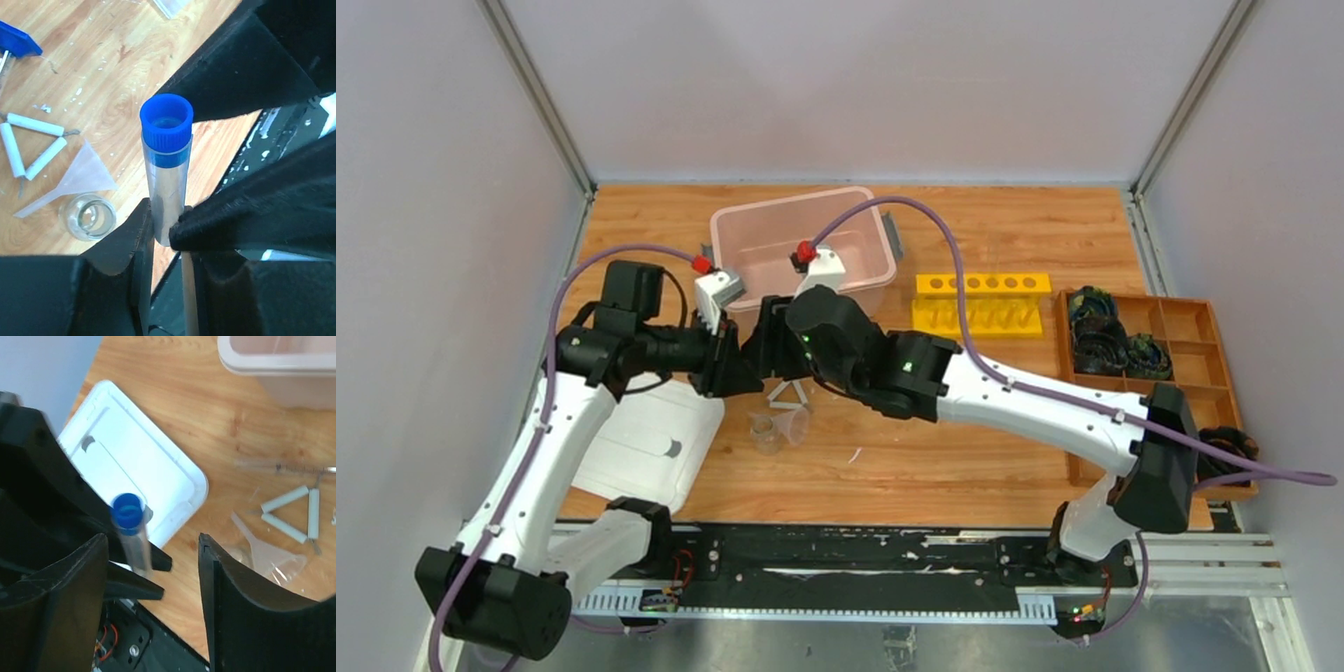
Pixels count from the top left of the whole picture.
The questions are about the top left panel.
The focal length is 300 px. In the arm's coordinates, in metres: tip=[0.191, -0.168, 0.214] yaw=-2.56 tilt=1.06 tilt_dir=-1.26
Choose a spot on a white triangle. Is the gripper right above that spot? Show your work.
White triangle: at (31, 143)
Going straight down, the gripper lands at: (167, 208)
Error right in the image ≈ -0.062 m
Error up in the image ≈ 0.064 m
Image right, in the arm's axes = (cos(yaw), sin(yaw)) = (cos(-2.56), sin(-2.56)) = (-0.836, -0.549)
Image up, in the arm's axes = (-sin(yaw), cos(yaw)) = (0.549, -0.836)
Move = error right × image right + error up × image up = -0.062 × (-0.836, -0.549) + 0.064 × (0.549, -0.836) = (0.087, -0.019) m
Goal = tip + move = (0.191, -0.168) + (0.087, -0.019) = (0.278, -0.187) m
Distance to move = √(0.087² + (-0.019)²) = 0.089 m
Lined up (within 0.02 m)? 0.089 ≥ 0.02, so no
